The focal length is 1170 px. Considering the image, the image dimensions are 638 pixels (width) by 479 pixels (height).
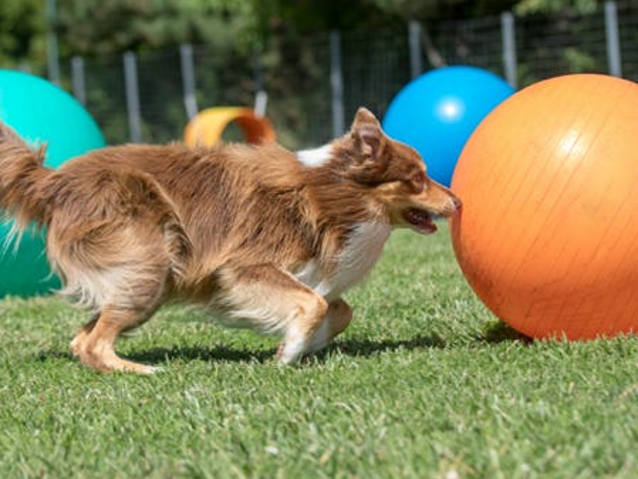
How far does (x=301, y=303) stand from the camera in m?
5.94

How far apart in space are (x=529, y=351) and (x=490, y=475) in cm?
185

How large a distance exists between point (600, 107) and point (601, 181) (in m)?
0.41

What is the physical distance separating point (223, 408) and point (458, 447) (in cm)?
128

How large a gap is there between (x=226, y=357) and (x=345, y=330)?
78 centimetres

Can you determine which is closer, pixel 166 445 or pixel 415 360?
pixel 166 445

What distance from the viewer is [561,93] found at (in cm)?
572

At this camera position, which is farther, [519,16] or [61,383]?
[519,16]

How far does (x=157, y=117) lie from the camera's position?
30.1 m

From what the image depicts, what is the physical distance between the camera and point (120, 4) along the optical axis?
34.2 m

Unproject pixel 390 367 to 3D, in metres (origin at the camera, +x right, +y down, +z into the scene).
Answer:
(0.34, 0.61, 5.56)

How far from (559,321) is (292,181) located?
61.9 inches

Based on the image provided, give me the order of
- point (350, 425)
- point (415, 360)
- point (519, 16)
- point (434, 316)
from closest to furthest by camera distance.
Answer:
point (350, 425), point (415, 360), point (434, 316), point (519, 16)

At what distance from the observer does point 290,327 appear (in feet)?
19.4

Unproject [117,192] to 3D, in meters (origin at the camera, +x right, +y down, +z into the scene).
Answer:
(-1.05, -0.25, 6.14)

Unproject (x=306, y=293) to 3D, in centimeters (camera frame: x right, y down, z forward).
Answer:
(-6, 27, 597)

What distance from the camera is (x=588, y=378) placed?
486 centimetres

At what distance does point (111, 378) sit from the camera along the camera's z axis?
19.3ft

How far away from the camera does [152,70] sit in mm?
29983

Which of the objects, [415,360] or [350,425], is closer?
[350,425]

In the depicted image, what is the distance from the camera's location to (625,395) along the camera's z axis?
14.9 feet

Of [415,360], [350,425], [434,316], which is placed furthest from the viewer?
[434,316]

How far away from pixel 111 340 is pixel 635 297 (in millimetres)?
2691
